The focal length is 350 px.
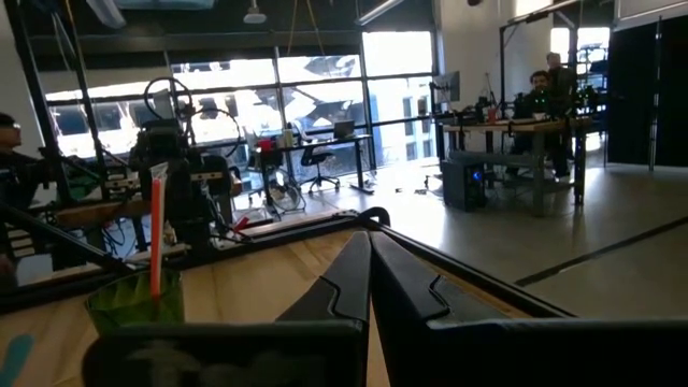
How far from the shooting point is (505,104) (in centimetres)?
367.5

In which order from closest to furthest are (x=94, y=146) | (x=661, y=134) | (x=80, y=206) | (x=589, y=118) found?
(x=80, y=206), (x=94, y=146), (x=589, y=118), (x=661, y=134)

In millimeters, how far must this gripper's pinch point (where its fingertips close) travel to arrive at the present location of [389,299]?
29

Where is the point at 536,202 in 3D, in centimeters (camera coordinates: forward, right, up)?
(318.0, 177.7, -10.4)

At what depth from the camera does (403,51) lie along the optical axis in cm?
501.4

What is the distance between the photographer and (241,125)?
4.448m

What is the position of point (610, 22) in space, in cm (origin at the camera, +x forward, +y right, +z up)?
(401.0, 310.1, 195.9)

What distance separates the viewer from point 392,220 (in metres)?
3.475

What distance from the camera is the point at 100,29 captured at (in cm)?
388.6

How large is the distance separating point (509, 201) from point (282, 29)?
3453mm

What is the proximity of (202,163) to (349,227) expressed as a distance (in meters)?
0.358

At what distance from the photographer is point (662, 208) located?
299.6cm

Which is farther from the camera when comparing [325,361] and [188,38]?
[188,38]

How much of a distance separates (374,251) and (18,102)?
4.385 meters

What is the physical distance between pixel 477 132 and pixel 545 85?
0.764 metres

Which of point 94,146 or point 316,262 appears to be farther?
point 94,146

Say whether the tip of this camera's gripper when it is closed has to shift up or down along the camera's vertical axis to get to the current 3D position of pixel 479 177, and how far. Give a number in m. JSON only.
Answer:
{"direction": "up", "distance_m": 0.154}

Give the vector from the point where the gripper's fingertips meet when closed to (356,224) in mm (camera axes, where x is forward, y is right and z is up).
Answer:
(728, 23, -60)

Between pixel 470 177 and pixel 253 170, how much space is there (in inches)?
99.93

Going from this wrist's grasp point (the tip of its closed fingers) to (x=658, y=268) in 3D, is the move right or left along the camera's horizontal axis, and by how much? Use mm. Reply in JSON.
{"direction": "right", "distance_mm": 1866}

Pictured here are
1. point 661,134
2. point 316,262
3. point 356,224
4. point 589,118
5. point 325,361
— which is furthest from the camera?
point 661,134

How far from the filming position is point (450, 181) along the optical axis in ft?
12.040

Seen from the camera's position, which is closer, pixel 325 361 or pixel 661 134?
pixel 325 361

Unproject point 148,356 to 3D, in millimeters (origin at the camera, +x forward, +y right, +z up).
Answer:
(34, -19, -16)

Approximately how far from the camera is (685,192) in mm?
3284

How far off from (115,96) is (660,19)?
600.3cm

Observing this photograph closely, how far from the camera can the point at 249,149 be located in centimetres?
444.6
